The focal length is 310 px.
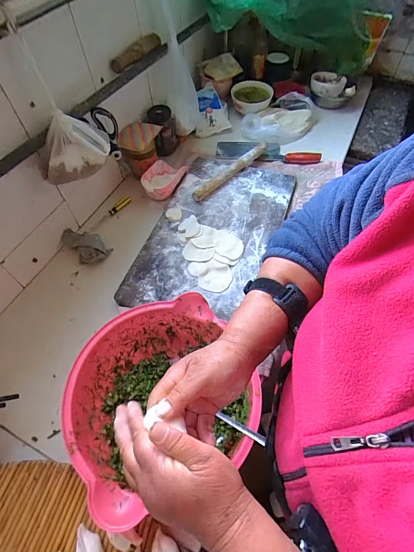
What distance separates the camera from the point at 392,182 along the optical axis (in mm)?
252

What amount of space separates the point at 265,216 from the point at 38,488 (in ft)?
2.244

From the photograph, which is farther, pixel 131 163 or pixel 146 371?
pixel 131 163

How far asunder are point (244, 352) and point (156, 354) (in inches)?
11.58

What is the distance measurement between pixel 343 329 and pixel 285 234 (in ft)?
0.590

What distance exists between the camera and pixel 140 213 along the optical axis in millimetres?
834

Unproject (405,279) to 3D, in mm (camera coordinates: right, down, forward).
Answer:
(145, 3, 227)

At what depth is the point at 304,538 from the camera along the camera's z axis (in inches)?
11.16

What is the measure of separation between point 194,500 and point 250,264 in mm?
491

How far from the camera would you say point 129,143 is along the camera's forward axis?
779 mm

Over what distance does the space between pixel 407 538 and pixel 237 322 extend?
216mm

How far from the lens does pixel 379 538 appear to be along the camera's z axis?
197 mm

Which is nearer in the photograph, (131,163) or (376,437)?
(376,437)

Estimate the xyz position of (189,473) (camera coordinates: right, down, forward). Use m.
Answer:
(-0.015, 0.168, 0.263)

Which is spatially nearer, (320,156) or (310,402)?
(310,402)

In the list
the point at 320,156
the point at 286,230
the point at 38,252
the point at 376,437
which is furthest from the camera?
the point at 320,156

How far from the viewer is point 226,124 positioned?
1041mm

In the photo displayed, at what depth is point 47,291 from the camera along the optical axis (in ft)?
2.186

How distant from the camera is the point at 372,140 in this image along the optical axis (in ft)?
3.312

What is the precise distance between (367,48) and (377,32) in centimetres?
5.0

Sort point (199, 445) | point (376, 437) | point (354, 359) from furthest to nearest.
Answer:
point (199, 445), point (354, 359), point (376, 437)

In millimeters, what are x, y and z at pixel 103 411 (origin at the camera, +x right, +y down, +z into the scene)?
(-174, 228, 520)

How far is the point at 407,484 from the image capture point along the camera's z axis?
0.199 meters
